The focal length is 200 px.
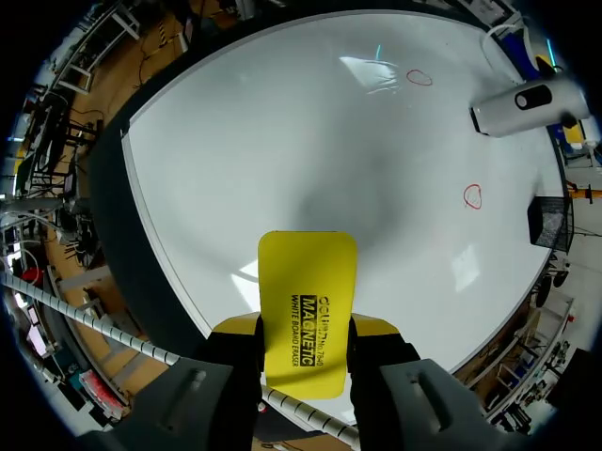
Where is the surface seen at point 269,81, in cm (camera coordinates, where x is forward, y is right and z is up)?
(16.3, -3.9, 15.7)

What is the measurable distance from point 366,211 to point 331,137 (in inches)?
3.01

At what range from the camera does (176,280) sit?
0.18m

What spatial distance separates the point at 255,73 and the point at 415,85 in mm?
185

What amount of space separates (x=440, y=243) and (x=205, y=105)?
0.30 meters

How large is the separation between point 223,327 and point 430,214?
0.663 ft

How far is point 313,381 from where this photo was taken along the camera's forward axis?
86 mm

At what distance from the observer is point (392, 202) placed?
0.573ft

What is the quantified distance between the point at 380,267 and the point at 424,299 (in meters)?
0.07

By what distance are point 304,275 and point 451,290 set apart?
0.21 metres

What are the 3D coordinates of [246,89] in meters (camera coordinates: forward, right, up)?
(0.164, -0.062, 0.148)

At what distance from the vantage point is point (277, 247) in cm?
8.6

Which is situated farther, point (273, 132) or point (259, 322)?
point (273, 132)

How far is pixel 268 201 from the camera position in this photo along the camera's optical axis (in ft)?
0.57

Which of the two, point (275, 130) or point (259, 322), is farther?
point (275, 130)

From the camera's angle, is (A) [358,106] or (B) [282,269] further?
(A) [358,106]

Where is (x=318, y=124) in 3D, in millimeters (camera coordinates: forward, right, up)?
(168, 12, 100)

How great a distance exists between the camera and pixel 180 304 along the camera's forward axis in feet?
0.61

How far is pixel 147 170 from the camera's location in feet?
0.56

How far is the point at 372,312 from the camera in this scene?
7.29 inches

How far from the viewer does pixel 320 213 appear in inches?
6.92
